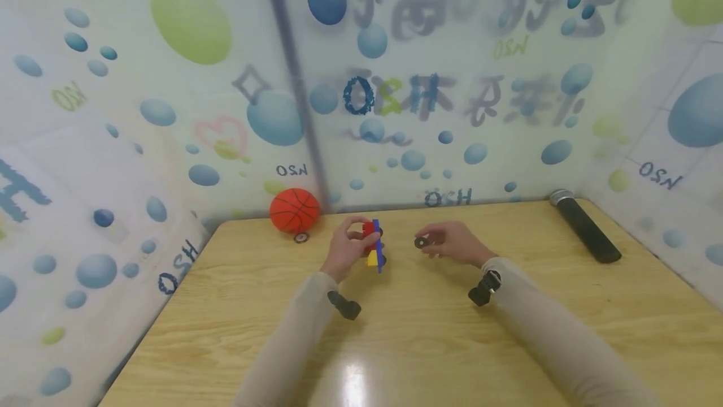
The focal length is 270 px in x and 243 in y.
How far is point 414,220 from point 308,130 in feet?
1.185

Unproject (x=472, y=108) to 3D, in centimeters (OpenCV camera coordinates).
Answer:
(22.8, -22.7, 58.0)

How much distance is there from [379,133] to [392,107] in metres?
0.069

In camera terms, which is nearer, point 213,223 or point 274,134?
point 274,134

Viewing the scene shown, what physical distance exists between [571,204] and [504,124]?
0.894 feet

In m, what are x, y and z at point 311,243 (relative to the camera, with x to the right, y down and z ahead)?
(-0.136, 0.110, 0.659)

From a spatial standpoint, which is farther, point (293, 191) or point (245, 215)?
point (245, 215)

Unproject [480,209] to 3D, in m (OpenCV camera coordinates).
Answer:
(0.304, 0.019, 0.723)

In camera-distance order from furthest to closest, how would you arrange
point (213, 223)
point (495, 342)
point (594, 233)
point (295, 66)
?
point (213, 223), point (594, 233), point (295, 66), point (495, 342)

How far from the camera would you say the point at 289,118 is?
0.570m

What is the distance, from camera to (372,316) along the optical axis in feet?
1.578

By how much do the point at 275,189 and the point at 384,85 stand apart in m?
0.390

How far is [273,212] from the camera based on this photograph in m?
0.631

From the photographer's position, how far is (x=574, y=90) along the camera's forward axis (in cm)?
55.6

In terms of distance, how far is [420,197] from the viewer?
2.384ft

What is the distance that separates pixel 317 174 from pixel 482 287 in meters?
0.458

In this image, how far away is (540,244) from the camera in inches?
23.26

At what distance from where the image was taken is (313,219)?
0.668 metres

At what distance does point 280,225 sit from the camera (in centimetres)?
63.2

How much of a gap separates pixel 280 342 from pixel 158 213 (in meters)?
0.405

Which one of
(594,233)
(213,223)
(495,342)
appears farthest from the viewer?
(213,223)

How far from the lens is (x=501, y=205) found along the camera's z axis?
72.5 centimetres

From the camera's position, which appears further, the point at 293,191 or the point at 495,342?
the point at 293,191
